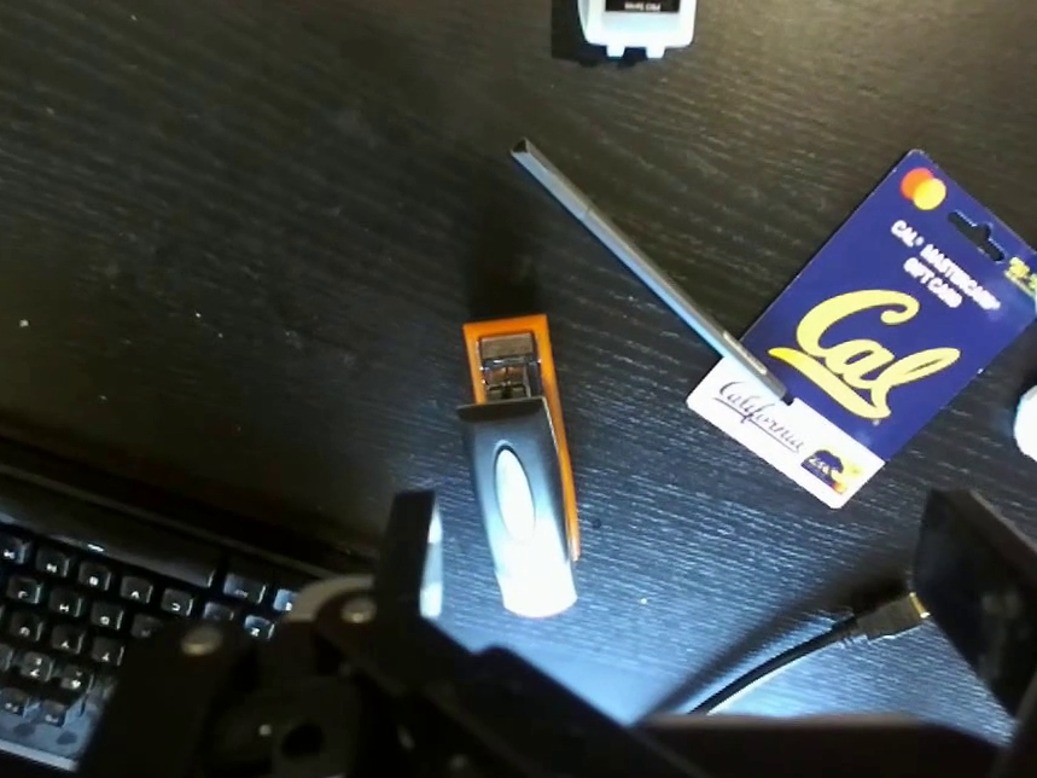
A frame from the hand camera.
Considering only the image's vertical axis, the way the blue Cal gift card lies from the stapler is up.
Since the stapler won't move, the blue Cal gift card must go to the left in the image to meet it.
